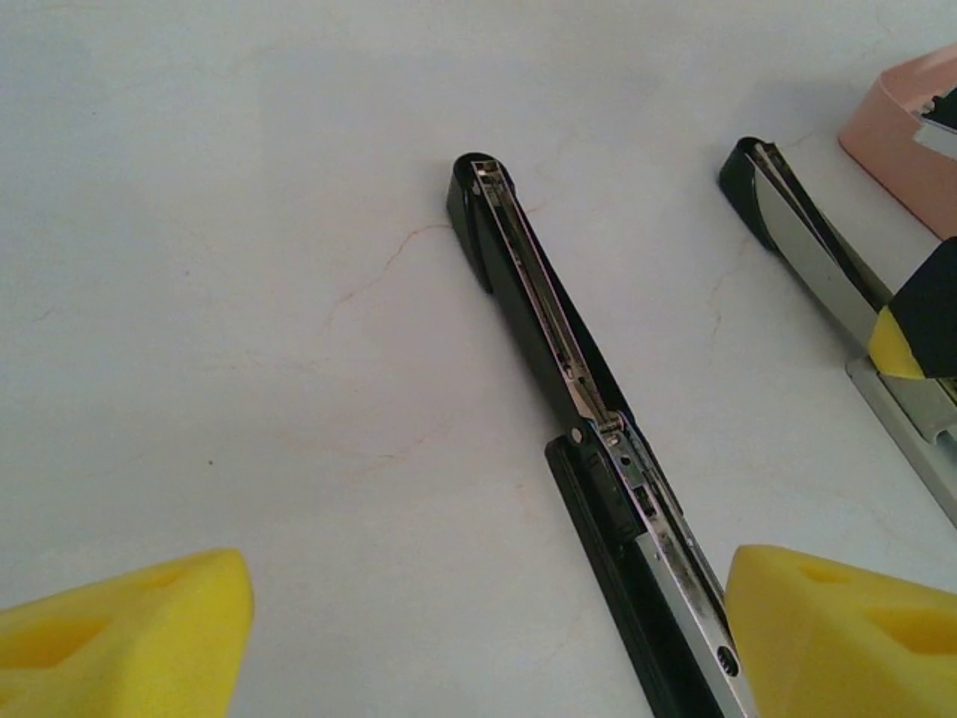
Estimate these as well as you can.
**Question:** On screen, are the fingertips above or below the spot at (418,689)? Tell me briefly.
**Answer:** In the picture, the fingertips are above the spot at (418,689).

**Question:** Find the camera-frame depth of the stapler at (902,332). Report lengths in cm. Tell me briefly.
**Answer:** Around 25.4 cm.

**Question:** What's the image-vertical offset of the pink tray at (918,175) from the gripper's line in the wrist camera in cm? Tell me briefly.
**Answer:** Looks like 1.7 cm up.

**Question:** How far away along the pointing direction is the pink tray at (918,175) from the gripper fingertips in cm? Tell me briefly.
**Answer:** Estimated 31.2 cm.

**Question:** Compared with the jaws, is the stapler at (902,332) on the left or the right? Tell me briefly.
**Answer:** Right!

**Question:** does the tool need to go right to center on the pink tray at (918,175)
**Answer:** Yes.

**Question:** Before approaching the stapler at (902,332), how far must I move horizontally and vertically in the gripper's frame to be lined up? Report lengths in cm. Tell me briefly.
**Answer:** Go 18.2 cm right and 2.8 cm down.

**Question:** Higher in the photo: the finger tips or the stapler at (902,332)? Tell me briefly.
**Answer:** In the photo, the stapler at (902,332) appears higher than the finger tips.

